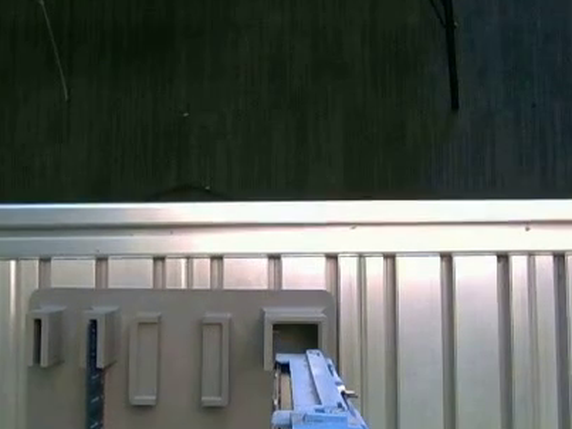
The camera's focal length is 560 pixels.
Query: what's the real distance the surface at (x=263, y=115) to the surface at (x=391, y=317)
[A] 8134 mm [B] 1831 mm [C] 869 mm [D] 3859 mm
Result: [C]
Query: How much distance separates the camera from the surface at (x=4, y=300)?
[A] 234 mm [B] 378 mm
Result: [B]
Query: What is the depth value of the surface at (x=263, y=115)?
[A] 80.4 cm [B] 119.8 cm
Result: [B]
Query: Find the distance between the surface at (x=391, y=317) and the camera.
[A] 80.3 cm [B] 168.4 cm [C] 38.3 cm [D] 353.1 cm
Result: [C]
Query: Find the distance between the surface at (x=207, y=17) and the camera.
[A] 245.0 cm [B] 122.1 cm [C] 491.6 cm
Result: [B]
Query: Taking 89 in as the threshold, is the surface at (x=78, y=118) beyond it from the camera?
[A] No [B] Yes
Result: [A]
